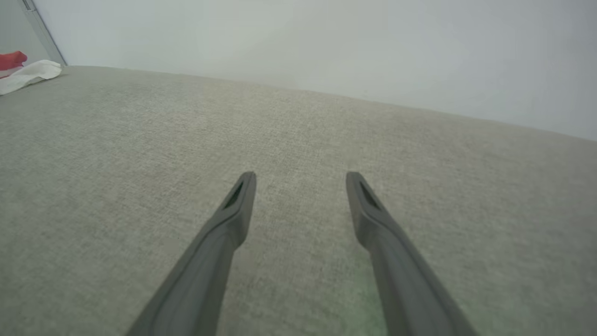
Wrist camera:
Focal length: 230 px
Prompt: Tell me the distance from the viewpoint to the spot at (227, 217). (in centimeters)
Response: The camera is 8.3 centimetres from the spot at (227, 217).

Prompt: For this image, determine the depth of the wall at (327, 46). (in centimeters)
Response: The depth is 41.0 centimetres.

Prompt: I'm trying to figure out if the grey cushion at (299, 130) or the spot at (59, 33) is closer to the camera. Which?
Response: Pretty sure it's the grey cushion at (299, 130).

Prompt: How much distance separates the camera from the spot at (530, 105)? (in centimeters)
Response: Maybe 35.8 centimetres.

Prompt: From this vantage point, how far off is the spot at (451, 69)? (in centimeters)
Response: Approximately 36.8 centimetres.

